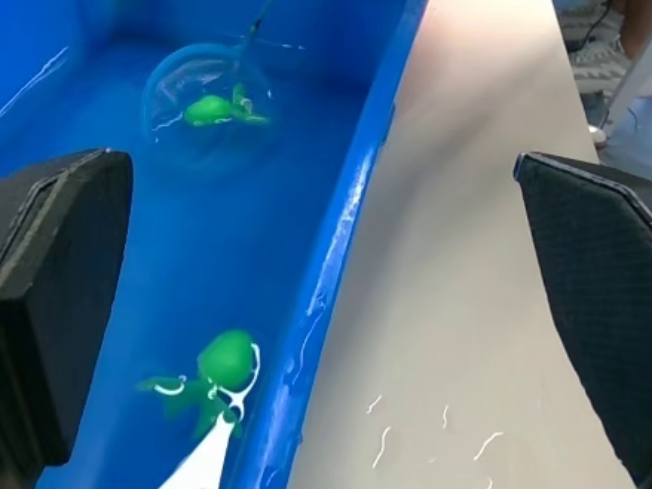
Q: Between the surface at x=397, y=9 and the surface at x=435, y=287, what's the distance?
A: ~14cm
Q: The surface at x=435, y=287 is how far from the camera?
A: It's roughly 27cm from the lens.
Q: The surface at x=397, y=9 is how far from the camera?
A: About 29cm from the camera.
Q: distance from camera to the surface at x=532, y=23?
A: Looks like 44cm.
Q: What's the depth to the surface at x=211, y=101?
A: 29cm.
